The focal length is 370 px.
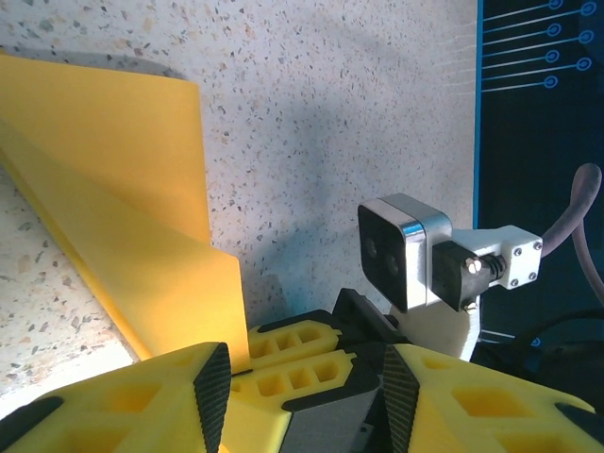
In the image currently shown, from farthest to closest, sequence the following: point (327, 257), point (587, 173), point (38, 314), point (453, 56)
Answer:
point (453, 56) > point (327, 257) > point (587, 173) > point (38, 314)

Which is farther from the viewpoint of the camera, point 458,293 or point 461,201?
point 461,201

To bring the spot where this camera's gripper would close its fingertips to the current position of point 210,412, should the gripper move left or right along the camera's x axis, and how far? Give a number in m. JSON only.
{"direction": "left", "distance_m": 0.021}

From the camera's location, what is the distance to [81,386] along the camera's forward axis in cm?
6.7

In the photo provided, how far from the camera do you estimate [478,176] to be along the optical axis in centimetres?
62.5

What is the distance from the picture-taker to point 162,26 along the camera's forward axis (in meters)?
0.140

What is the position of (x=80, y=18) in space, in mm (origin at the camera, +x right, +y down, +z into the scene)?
(-71, -67, 117)

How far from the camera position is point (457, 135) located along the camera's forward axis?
18.94 inches

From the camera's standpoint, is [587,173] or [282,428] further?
[587,173]

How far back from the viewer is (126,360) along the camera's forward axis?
0.451ft

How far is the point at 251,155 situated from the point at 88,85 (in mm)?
80

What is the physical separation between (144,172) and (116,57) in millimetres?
41

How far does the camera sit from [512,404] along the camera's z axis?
63mm

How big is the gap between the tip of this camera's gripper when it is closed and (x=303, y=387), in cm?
6.3

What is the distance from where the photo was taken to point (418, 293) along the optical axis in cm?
14.9

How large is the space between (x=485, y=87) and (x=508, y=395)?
650 mm

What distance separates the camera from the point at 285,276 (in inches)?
8.28

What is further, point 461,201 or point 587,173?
point 461,201

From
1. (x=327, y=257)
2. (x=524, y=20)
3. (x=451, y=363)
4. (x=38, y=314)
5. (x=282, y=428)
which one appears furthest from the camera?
(x=524, y=20)

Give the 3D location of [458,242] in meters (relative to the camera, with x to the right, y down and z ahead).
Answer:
(0.061, 0.006, 0.142)

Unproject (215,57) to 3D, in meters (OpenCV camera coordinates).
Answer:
(-0.038, -0.075, 0.161)

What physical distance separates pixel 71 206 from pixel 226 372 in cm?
6.8

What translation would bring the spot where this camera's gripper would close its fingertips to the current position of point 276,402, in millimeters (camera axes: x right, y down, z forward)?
(-11, 32, 44)

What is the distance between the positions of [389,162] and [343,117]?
8.3cm

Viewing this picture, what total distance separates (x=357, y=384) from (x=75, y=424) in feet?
0.350

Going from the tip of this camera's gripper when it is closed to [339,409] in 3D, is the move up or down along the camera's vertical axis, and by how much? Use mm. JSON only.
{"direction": "down", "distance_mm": 35}

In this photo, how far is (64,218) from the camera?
0.356 feet
